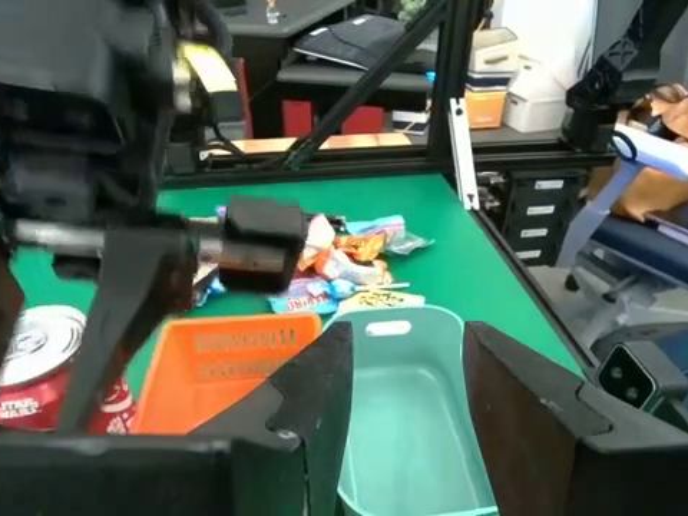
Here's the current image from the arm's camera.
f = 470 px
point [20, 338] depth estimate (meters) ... 0.231
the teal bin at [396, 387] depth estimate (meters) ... 0.354
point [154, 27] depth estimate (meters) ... 0.142
